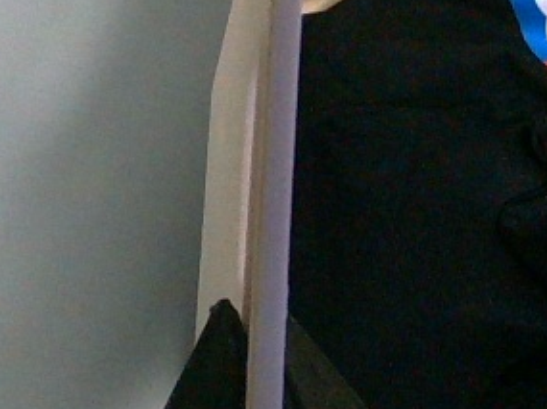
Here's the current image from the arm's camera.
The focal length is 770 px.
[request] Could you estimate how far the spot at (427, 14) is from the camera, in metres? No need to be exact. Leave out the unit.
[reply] 0.28
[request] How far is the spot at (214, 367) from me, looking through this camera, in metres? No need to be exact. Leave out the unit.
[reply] 0.08
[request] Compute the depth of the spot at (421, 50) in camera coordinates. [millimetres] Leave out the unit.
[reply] 278
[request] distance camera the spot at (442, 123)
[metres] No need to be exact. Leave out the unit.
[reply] 0.28
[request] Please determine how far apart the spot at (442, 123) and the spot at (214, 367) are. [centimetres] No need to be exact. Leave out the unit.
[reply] 22
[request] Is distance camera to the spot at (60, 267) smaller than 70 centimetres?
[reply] Yes.
